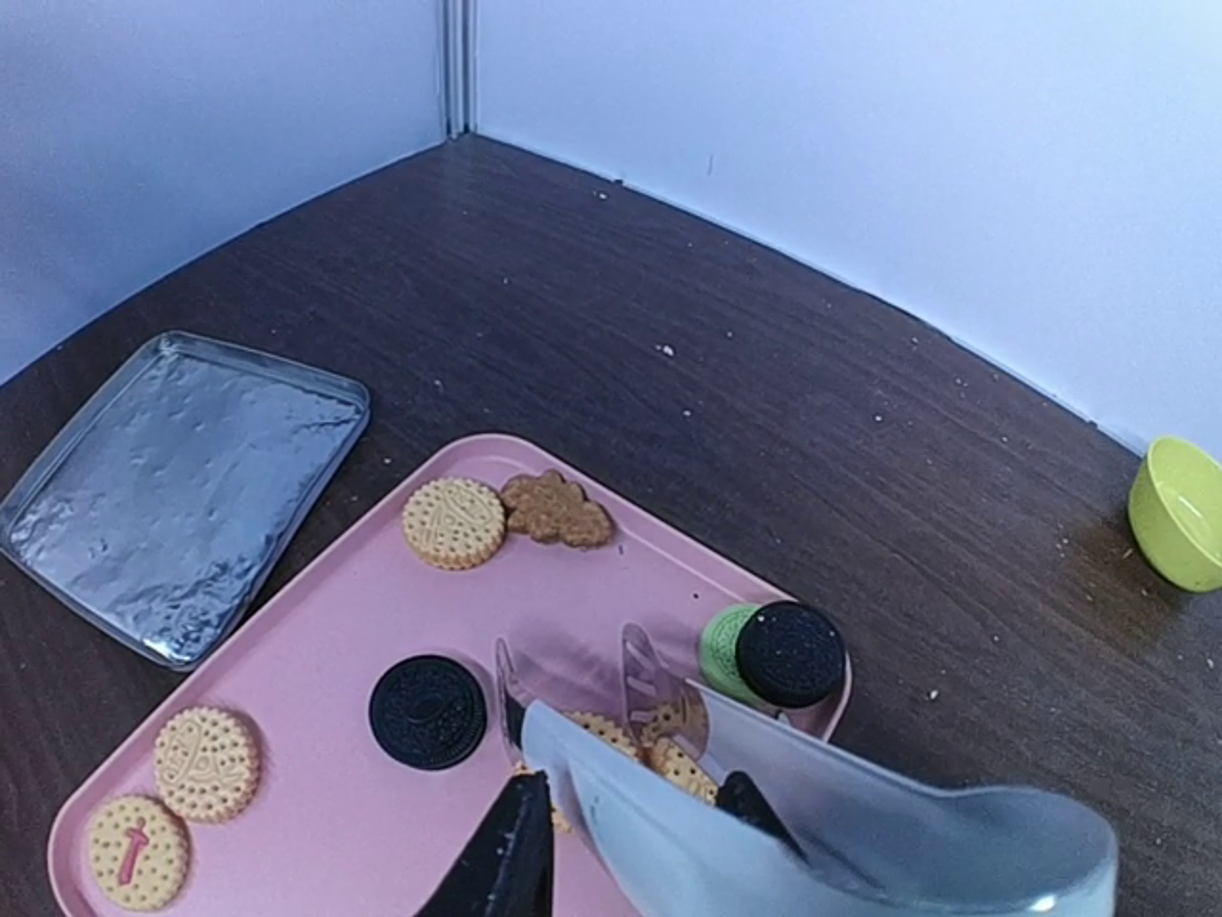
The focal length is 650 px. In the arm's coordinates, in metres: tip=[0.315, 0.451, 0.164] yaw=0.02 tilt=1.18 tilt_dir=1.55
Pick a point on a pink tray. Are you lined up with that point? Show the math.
Pink tray: pixel (346, 831)
Where the gripper would land if it went straight down: (595, 886)
Offset right in the picture ≈ -0.093 m
Offset up in the picture ≈ 0.012 m
Picture right, in the arm's axes = (cos(yaw), sin(yaw)) = (cos(0.02), sin(0.02)) = (1.000, 0.020)
Picture up, in the arm's axes = (-sin(yaw), cos(yaw)) = (-0.020, 1.000)
Move = offset right × picture right + offset up × picture up = -0.093 × (1.000, 0.020) + 0.012 × (-0.020, 1.000) = (-0.093, 0.010) m
Target = tip + move = (0.315, 0.451) + (-0.093, 0.010) = (0.222, 0.461) m
Distance to move = √((-0.093)² + 0.010²) = 0.094 m
Lined up (within 0.02 m)? 0.094 ≥ 0.02, so no
